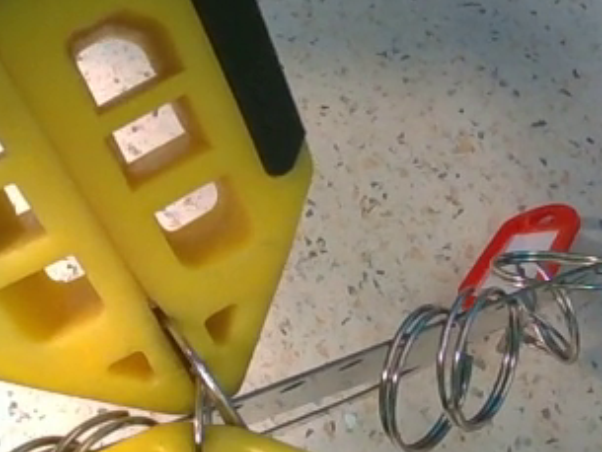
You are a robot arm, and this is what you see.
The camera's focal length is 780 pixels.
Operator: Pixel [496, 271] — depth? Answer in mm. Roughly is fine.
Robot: The photo places pixel [496, 271] at a depth of 220 millimetres.
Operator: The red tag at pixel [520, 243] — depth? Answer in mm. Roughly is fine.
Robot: The photo places the red tag at pixel [520, 243] at a depth of 230 millimetres.
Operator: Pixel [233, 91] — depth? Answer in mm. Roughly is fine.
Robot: The photo places pixel [233, 91] at a depth of 82 millimetres.
